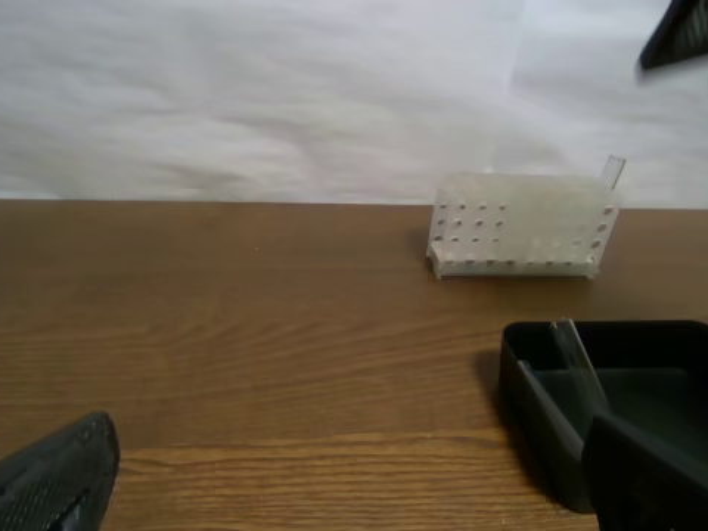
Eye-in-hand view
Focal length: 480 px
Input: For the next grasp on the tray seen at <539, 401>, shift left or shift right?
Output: Right
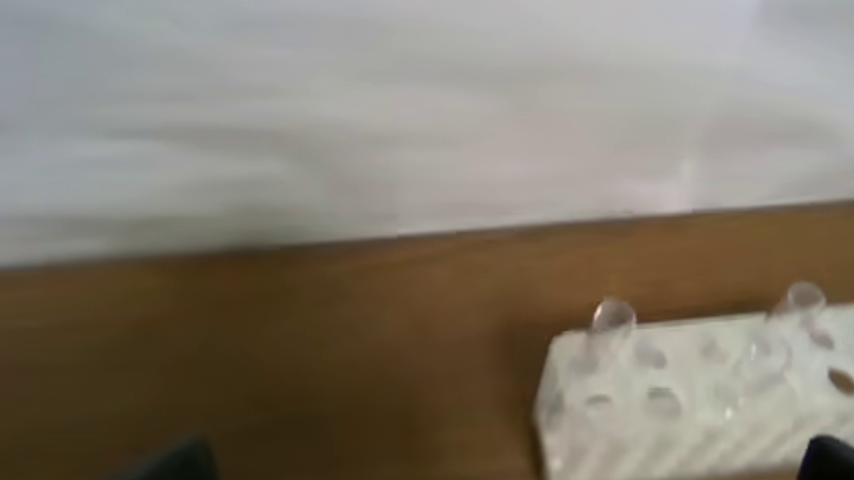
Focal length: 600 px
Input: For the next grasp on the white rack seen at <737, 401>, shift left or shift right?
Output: Right
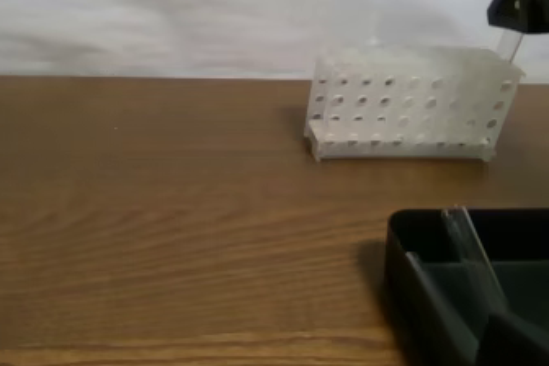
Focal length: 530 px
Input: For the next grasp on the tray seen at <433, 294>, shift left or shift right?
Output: Right
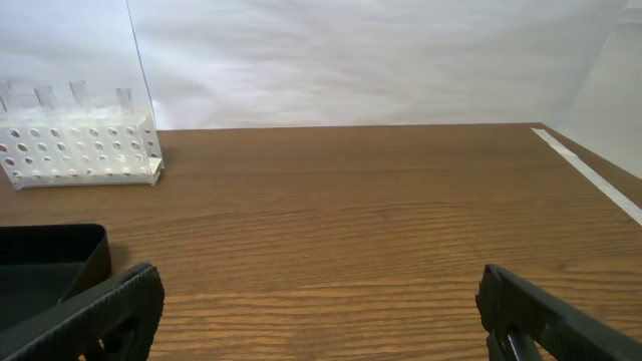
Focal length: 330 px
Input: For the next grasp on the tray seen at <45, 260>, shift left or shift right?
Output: Left
